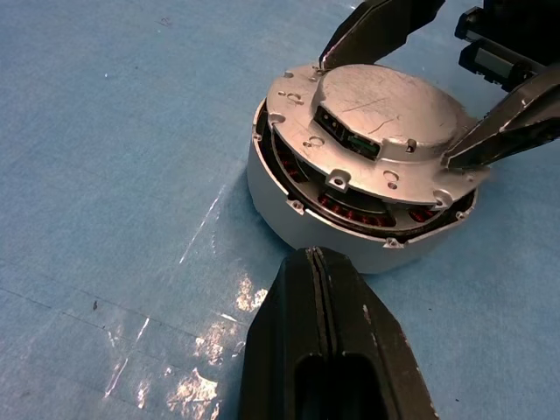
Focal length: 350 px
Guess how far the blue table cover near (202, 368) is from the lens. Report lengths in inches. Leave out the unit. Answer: 4.4
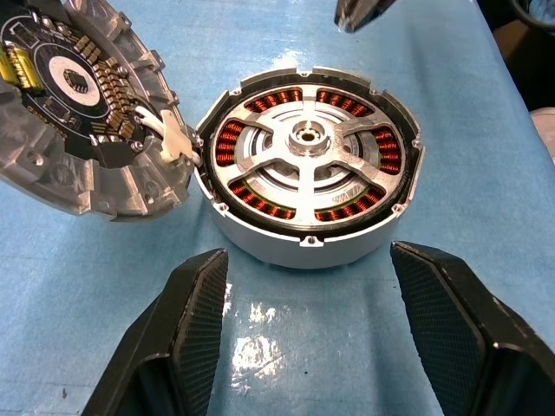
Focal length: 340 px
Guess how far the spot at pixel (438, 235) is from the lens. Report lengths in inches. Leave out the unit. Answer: 5.9
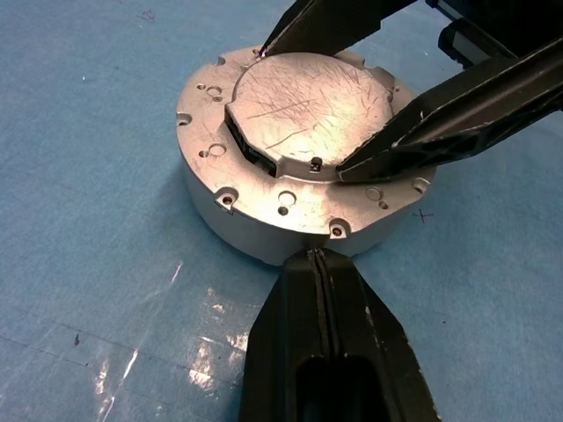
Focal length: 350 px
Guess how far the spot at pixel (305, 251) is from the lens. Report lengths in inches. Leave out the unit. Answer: 3.7
